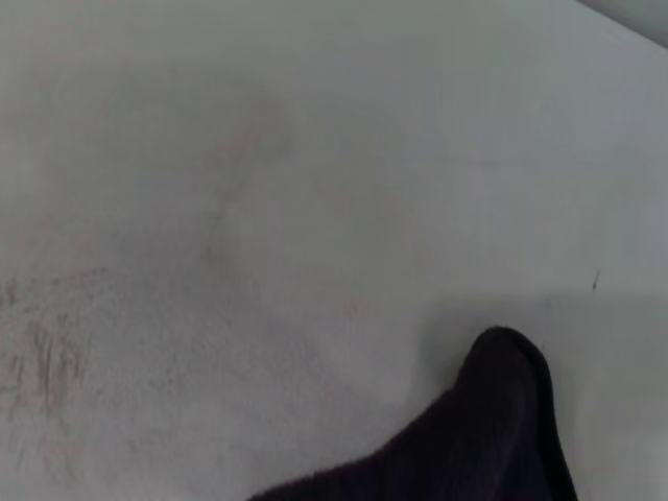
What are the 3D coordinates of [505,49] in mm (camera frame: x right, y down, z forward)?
(84, -103, 323)

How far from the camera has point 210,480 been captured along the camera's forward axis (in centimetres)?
23.4

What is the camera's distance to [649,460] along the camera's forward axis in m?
0.275

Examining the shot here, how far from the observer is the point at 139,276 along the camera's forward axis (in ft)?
0.830

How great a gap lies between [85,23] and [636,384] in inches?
11.50

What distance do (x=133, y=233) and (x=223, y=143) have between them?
0.183 ft

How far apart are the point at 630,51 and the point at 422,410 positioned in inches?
8.82

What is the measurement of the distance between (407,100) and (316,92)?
0.044 m

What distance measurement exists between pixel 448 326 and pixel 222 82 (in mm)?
148

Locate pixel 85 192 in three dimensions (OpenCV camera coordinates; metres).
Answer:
(-0.104, -0.024, 0.259)

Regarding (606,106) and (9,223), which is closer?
(9,223)

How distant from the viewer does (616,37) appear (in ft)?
1.112

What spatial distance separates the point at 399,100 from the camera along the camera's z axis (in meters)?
0.303

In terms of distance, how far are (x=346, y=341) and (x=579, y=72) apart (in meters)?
0.189

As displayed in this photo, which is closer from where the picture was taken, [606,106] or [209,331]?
[209,331]

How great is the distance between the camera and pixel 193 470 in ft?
0.768

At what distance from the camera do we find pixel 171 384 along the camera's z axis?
0.794 ft

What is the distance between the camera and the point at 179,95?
0.921 ft

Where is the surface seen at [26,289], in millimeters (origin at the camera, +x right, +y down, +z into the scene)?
(-120, 14, 243)

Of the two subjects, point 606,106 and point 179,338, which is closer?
point 179,338

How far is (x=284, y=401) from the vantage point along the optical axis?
0.815ft
